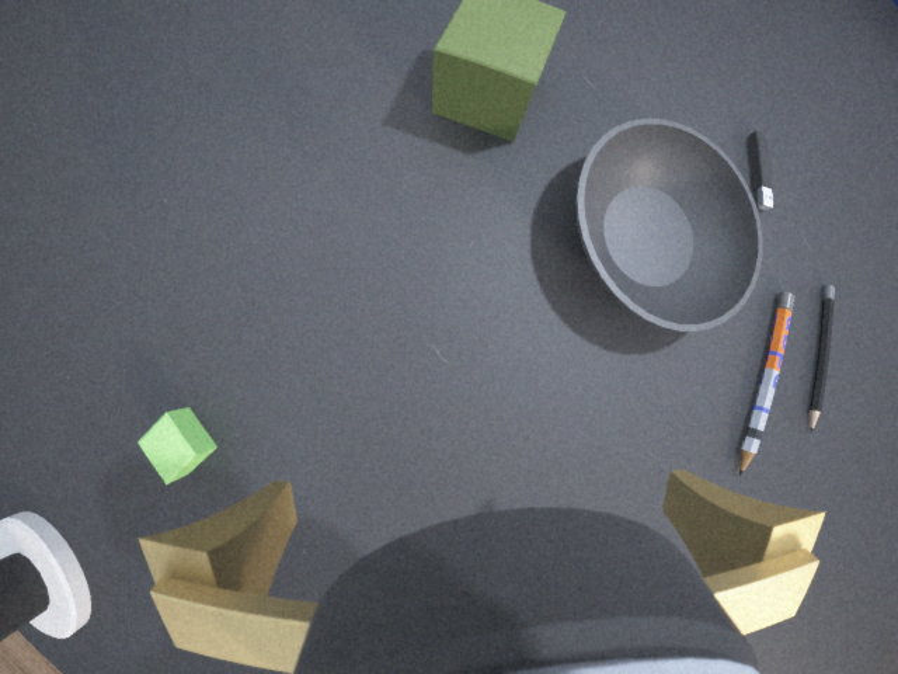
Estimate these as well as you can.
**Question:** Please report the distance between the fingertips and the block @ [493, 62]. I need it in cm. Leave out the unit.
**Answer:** 16.1

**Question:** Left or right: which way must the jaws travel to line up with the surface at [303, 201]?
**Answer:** left

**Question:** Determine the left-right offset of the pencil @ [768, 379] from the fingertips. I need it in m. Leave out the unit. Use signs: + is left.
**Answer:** -0.170

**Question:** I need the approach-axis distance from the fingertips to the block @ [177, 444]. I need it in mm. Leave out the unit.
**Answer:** 62

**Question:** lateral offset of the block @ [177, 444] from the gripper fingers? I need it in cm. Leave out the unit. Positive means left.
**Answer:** 13.3

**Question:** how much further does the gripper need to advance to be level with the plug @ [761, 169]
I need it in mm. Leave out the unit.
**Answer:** 120

